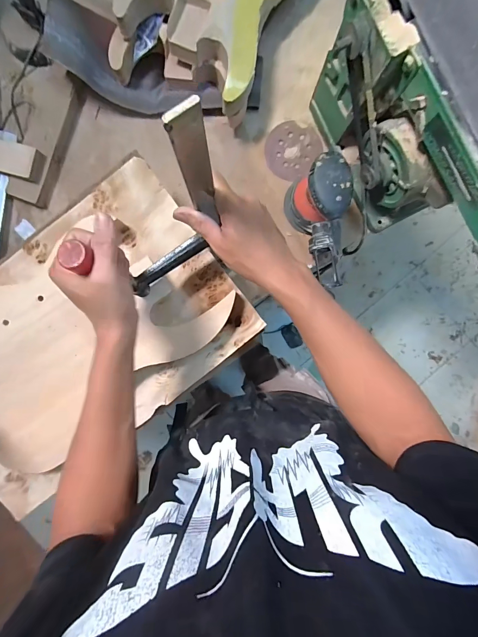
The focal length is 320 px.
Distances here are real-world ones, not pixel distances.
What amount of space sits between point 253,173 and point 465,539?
2.148 ft

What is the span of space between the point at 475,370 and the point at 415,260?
540 millimetres

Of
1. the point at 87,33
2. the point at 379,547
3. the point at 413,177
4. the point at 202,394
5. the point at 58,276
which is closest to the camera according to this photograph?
the point at 379,547

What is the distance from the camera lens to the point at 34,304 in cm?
49.2

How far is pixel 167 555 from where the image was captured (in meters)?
0.225

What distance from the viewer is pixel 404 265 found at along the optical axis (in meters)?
1.352

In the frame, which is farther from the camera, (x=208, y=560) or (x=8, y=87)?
(x=8, y=87)

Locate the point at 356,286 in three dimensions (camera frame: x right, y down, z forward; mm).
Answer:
(496, -135, 1366)

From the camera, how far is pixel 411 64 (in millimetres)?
416

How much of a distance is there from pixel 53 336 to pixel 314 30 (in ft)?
2.565

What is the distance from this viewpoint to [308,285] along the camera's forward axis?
357 mm

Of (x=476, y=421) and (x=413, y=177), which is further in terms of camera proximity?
(x=476, y=421)

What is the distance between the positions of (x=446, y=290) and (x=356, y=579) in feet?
4.884

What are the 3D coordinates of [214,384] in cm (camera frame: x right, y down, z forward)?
(-10.1, 27.1, 131.1)

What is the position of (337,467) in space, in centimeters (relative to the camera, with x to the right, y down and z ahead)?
(9.1, 13.9, 29.9)

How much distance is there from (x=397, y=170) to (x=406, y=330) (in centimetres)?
102.4

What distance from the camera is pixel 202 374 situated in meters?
0.529

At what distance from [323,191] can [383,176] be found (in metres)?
0.111

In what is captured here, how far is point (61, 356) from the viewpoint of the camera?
0.496m

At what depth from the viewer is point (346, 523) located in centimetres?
22.1

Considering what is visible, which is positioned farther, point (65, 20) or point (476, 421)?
point (476, 421)

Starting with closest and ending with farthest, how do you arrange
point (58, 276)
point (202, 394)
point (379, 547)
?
point (379, 547)
point (58, 276)
point (202, 394)

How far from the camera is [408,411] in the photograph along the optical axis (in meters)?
0.330
